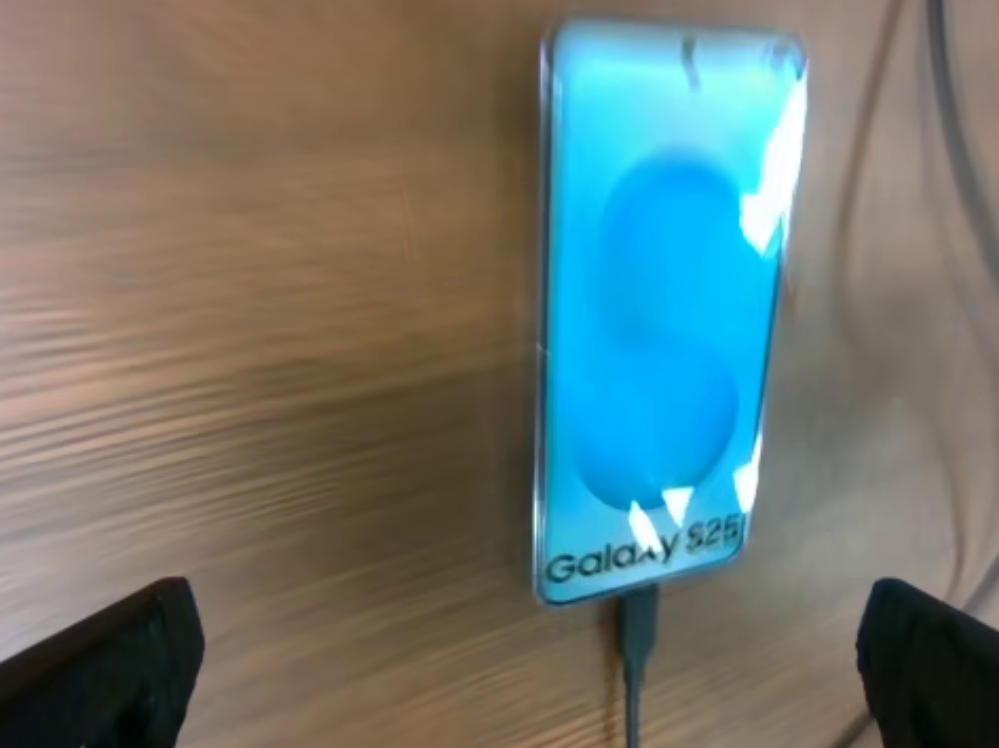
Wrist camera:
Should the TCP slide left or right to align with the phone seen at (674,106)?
right
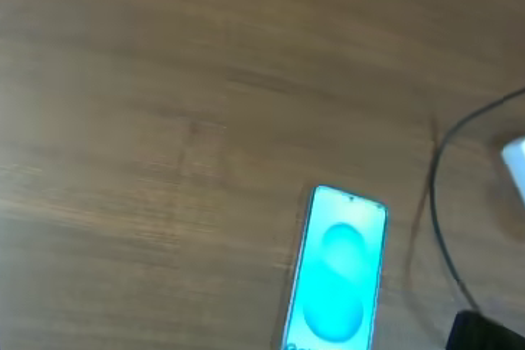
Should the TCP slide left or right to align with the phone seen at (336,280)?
right
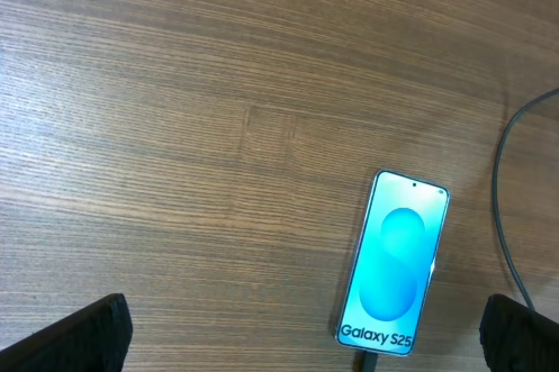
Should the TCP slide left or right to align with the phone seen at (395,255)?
right
